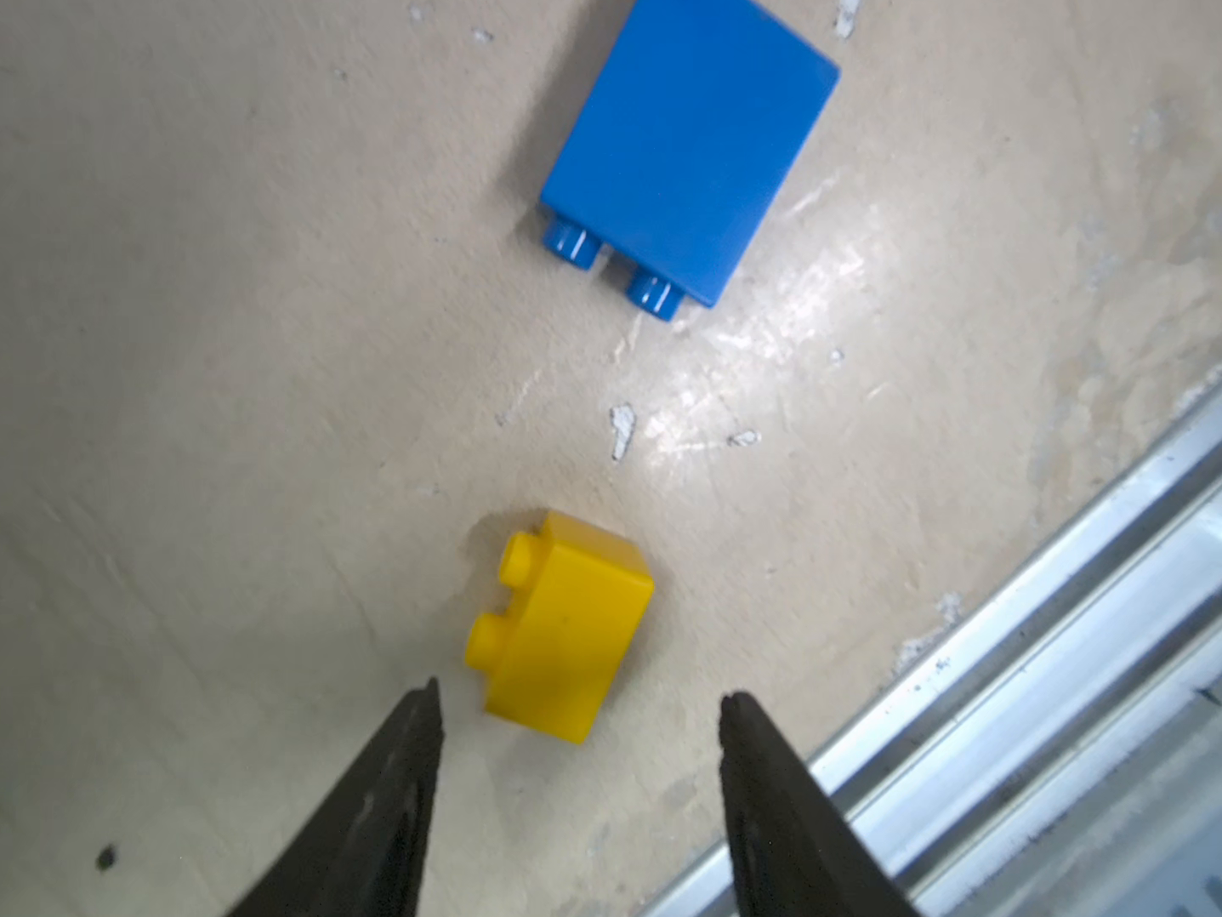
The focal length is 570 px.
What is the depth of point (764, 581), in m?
0.118
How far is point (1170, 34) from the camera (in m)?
0.106
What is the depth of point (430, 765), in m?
0.090
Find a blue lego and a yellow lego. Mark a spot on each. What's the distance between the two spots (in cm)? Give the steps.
Blue lego: pixel (710, 93), depth ≈ 8.4 cm
Yellow lego: pixel (546, 653), depth ≈ 9.7 cm
Gap in the image plane ≈ 8.6 cm
Depth gap = 9.7 − 8.4 = 1.3 cm
Distance = √(gap in the image plane² + depth gap²) = √(8.6² + 1.3²) = 8.7 cm
